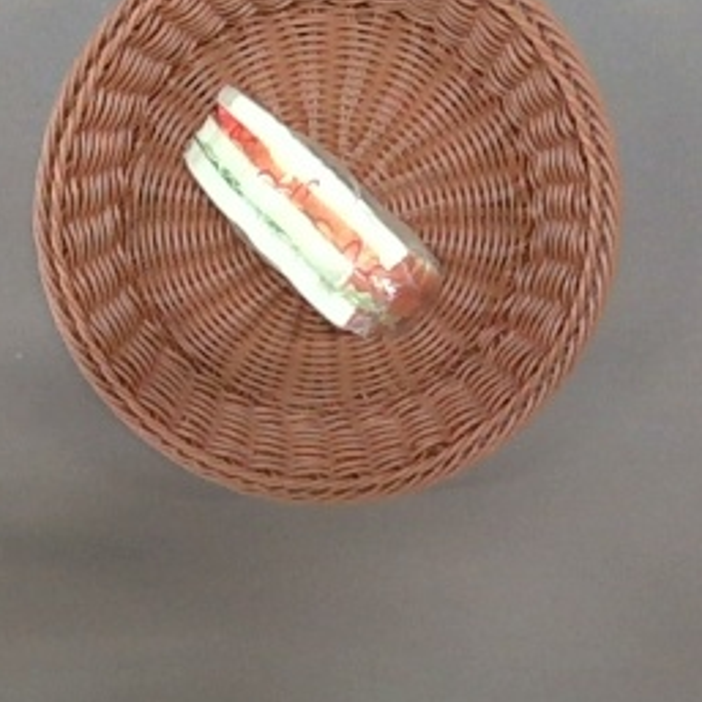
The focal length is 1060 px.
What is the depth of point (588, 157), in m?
0.518
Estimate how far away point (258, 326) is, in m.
0.590
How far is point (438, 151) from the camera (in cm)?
55.9
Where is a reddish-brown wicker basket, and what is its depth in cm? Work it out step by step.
Position in the image: (381, 36)
Opposite edges: (70, 79), (585, 337)
Size in the image = √((585 - 70)² + (337 - 79)²) = 576 px
True size ≈ 28.8 cm
Depth = focal length × true size / size in the image = 1060 × 28.8 / 576 = 53.0 cm
